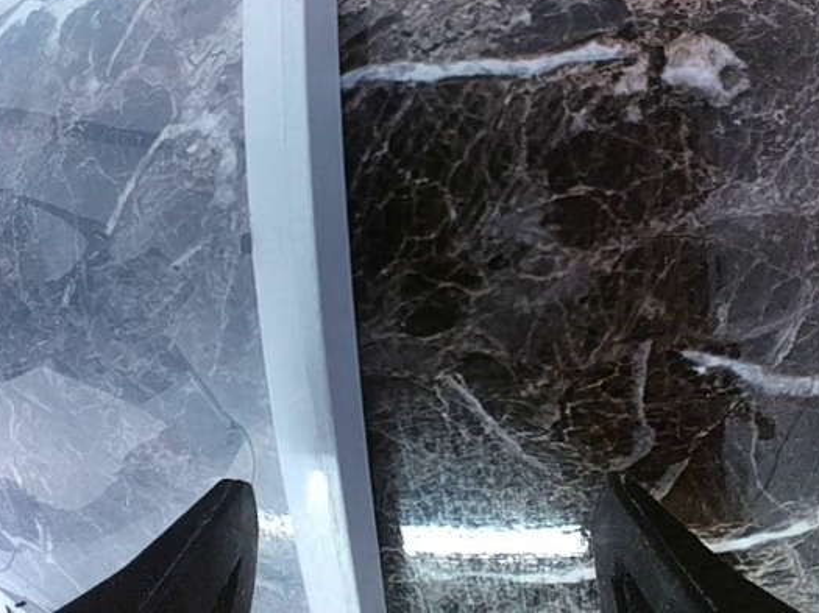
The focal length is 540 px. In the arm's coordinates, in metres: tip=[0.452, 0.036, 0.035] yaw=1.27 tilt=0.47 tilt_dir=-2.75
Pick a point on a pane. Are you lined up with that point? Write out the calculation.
Pane: at (103, 393)
Where the gripper would land: (454, 463)
Offset right in the picture: about -0.118 m
Offset up in the picture: about -0.003 m
Picture right, in the arm's axes = (cos(yaw), sin(yaw)) = (cos(1.27), sin(1.27)) = (0.296, 0.955)
Picture up, in the arm's axes = (-sin(yaw), cos(yaw)) = (-0.955, 0.296)
Move = offset right * picture right + offset up * picture up = -0.118 * (0.296, 0.955) + (-0.003) * (-0.955, 0.296) = (-0.032, -0.114) m
Target = tip + move = (0.452, 0.036) + (-0.032, -0.114) = (0.420, -0.078) m
Distance to move = sqrt((-0.032)^2 + (-0.114)^2) = 0.118 m
Lined up (within 0.02 m)? 0.118 >= 0.02, so no
